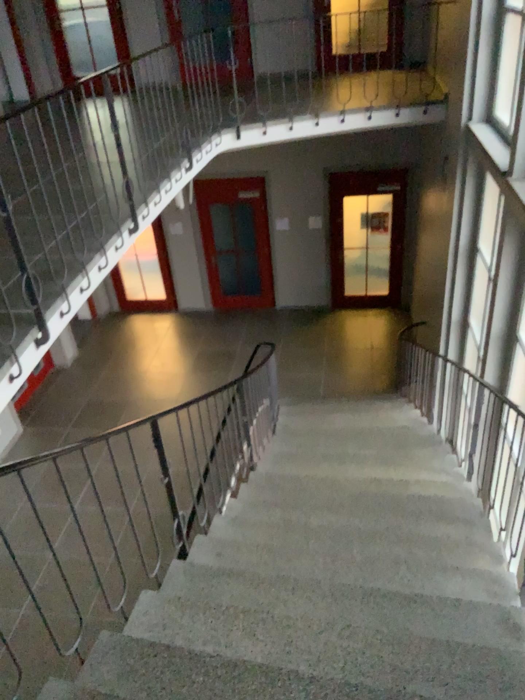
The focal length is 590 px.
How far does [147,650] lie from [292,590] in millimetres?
758

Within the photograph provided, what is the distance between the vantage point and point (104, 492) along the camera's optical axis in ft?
7.19

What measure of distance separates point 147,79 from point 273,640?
143 inches

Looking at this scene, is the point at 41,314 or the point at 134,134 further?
the point at 134,134

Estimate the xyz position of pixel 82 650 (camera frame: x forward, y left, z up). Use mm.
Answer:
(2053, 628, -1080)

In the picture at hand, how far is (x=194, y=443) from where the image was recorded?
10.5 feet

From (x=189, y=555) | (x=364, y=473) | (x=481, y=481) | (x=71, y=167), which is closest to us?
(x=189, y=555)

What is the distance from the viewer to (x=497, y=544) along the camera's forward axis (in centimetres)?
320

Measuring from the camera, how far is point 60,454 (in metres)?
1.95

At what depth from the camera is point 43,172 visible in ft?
9.50

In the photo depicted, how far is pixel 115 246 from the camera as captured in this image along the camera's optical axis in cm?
394

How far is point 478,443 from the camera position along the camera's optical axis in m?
3.86

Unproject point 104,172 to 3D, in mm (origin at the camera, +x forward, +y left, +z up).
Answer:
(3625, 973, 1052)

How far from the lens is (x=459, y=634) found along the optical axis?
2320mm

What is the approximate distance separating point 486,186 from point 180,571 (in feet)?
11.7

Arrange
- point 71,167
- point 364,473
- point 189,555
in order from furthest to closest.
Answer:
point 364,473
point 71,167
point 189,555

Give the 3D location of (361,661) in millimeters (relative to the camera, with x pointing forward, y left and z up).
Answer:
(2150, -365, -1171)

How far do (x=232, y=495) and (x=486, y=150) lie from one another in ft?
10.8

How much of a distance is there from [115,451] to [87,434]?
184 millimetres

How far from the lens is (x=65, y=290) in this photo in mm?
3129

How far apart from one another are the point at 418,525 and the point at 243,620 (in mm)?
1494

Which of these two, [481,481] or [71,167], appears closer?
[71,167]

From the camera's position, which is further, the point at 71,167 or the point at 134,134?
the point at 134,134
